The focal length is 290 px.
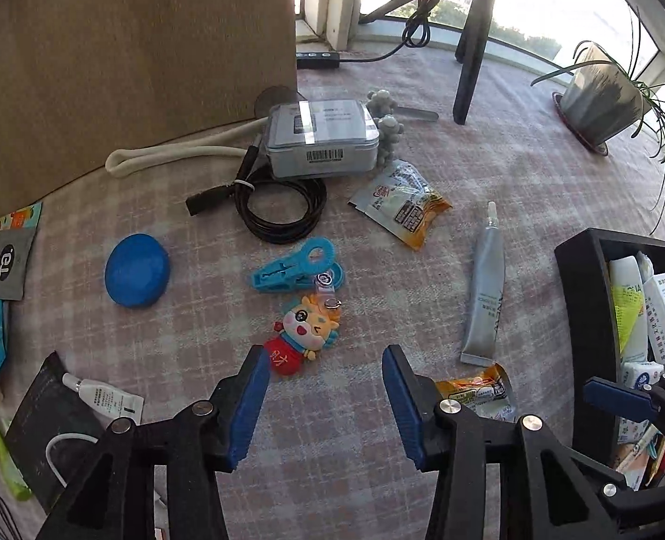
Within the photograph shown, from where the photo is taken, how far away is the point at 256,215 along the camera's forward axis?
0.186m

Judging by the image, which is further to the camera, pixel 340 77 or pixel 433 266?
pixel 340 77

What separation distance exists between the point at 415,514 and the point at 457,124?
1.077 feet

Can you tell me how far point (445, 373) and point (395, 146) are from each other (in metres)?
0.176

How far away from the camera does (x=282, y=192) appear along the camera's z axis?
0.631ft

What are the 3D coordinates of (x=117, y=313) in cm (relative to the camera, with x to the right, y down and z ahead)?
(-14.6, 2.9, 15.4)

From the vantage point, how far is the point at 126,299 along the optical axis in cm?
14.7

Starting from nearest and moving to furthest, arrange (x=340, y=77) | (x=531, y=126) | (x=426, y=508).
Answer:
(x=426, y=508) < (x=340, y=77) < (x=531, y=126)

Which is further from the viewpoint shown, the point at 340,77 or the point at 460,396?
the point at 340,77

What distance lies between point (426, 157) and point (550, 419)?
241 millimetres

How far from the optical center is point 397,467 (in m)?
0.144

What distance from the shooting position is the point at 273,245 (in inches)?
7.10

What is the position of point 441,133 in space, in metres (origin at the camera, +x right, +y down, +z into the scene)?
(0.100, -0.125, 0.230)

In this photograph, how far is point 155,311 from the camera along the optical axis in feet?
0.521

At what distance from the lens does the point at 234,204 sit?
187 millimetres

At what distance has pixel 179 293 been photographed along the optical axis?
16.4cm

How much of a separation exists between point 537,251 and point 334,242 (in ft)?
0.583

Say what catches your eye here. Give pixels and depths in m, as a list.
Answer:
- cartoon keychain (303, 333): 0.146 m
